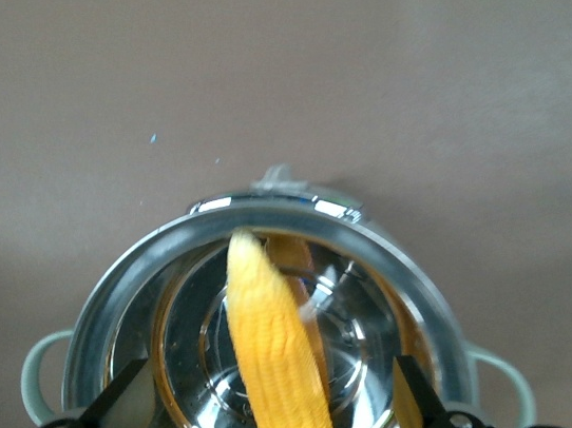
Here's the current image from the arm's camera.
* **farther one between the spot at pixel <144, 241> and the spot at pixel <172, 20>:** spot at pixel <172, 20>
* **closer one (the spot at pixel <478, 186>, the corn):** corn
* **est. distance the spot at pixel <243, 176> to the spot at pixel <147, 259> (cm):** 17.2
